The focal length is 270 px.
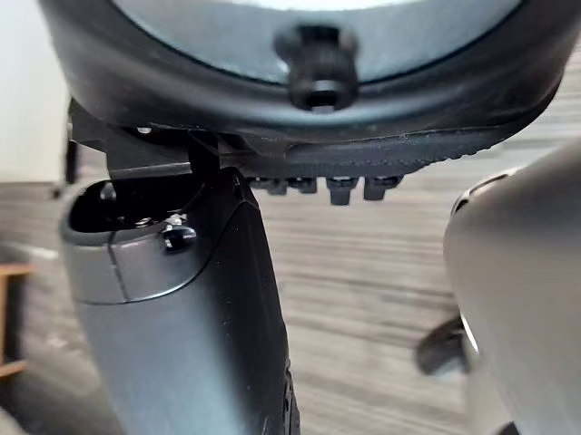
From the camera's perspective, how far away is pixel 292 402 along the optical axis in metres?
0.090

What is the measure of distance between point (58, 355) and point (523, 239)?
140.4 centimetres

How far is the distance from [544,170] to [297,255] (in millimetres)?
540

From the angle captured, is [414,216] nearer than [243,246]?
No

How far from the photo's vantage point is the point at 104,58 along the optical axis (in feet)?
0.138

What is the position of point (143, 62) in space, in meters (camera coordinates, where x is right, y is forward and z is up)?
(-0.024, 0.042, 0.025)

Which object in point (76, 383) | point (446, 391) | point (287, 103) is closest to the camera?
point (287, 103)

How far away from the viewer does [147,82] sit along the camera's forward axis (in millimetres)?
44

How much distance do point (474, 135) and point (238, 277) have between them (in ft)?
0.207

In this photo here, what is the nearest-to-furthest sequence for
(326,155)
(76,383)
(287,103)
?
(287,103) < (326,155) < (76,383)

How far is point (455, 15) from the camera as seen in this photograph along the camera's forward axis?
3.9 centimetres

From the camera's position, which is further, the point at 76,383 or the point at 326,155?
the point at 76,383

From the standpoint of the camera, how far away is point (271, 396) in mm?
71

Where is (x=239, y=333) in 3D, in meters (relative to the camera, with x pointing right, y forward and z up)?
(-0.013, 0.061, -0.025)

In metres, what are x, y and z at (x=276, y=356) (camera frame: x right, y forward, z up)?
(-0.005, 0.074, -0.037)

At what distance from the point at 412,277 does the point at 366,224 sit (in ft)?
0.462

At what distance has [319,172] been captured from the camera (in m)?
0.079

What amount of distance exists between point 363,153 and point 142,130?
0.050 metres

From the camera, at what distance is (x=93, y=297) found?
1.85 inches

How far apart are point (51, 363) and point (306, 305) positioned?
108.4cm

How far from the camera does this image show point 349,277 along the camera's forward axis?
0.600 metres

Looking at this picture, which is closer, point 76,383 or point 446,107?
point 446,107

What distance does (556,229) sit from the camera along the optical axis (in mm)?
153
